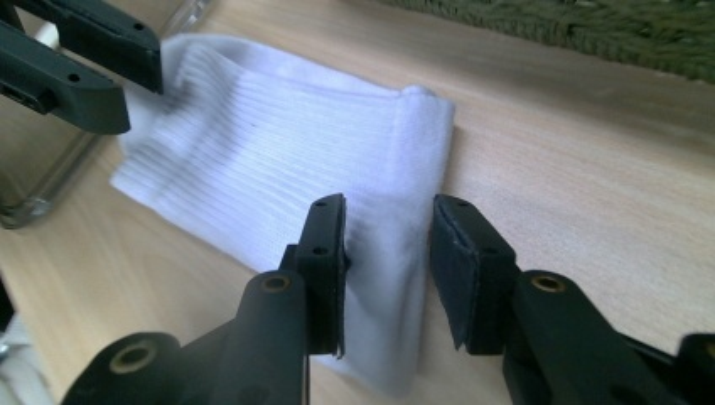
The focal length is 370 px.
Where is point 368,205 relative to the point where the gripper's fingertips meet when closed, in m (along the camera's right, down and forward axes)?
(-0.006, -0.006, -0.010)

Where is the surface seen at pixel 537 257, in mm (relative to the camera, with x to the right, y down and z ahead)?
(53, 16, 106)

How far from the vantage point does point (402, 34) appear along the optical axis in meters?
0.155

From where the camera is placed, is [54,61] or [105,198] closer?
[54,61]

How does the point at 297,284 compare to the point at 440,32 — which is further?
the point at 440,32

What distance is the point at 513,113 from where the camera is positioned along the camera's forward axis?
0.124 m

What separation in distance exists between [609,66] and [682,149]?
3.4 centimetres

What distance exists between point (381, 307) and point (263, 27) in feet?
0.544

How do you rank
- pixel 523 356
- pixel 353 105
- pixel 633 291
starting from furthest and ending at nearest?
1. pixel 353 105
2. pixel 633 291
3. pixel 523 356

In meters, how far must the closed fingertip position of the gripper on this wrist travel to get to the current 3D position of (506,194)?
0.040

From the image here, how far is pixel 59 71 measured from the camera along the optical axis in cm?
10.7

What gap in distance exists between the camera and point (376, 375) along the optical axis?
0.308ft

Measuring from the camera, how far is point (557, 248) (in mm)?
105

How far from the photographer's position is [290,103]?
148 millimetres

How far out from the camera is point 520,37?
0.132m

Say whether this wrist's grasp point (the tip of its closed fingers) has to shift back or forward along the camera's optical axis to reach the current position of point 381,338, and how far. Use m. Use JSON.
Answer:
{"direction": "back", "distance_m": 0.021}

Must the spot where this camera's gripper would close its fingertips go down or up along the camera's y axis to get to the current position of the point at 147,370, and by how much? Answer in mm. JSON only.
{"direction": "down", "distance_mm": 17}

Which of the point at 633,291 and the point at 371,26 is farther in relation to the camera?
the point at 371,26

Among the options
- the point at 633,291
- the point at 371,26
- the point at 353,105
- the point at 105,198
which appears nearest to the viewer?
the point at 633,291

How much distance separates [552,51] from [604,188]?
0.172 ft

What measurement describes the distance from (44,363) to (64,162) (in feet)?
0.351

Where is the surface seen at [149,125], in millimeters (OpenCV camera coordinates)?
(-97, -35, 170)

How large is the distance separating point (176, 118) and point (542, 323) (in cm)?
16.8

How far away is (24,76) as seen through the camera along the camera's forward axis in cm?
11.0

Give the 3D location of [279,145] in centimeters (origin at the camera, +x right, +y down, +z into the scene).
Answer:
(-2.9, -2.1, 13.8)

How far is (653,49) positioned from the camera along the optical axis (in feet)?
0.346

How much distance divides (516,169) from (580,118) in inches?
0.99
